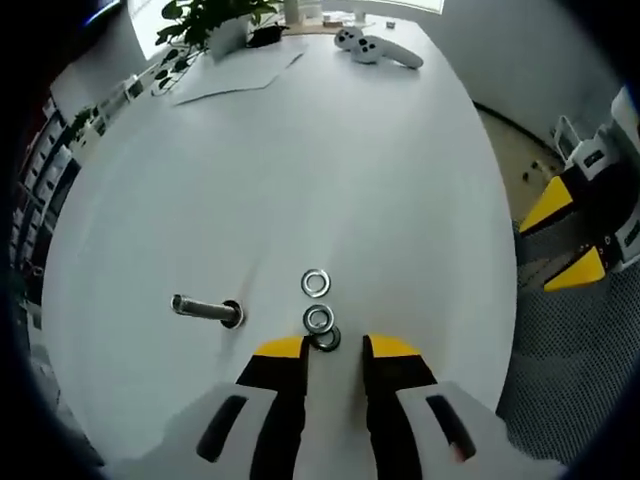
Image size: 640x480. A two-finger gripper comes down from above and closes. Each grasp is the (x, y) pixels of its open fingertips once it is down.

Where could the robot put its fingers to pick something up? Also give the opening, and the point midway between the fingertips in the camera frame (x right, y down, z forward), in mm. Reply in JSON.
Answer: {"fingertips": [[210, 335], [212, 285]], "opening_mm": 29, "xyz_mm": [-69, 38, 102]}

